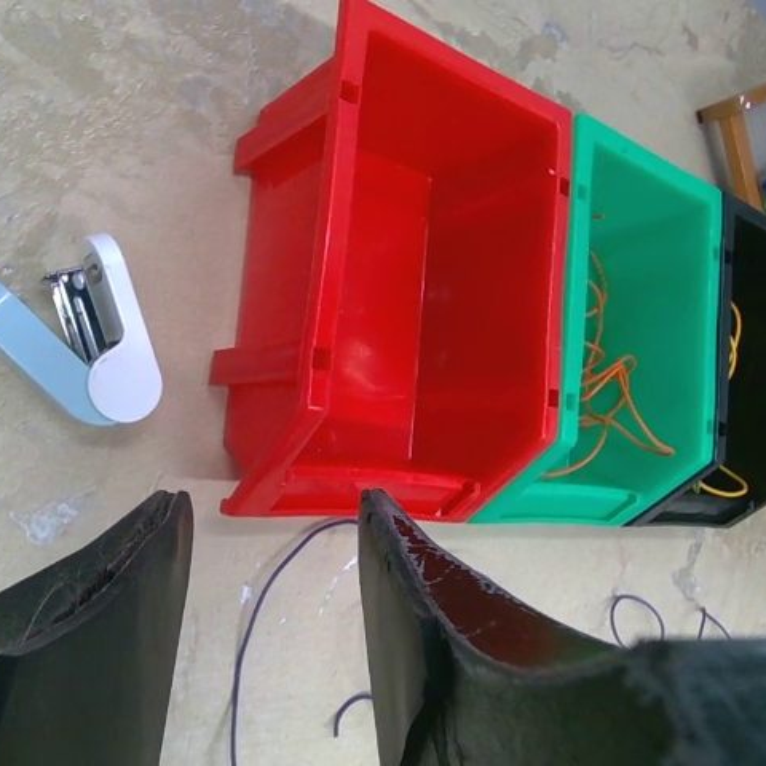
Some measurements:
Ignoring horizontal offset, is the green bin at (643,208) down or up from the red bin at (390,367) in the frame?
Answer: up
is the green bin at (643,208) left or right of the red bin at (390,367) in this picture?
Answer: right
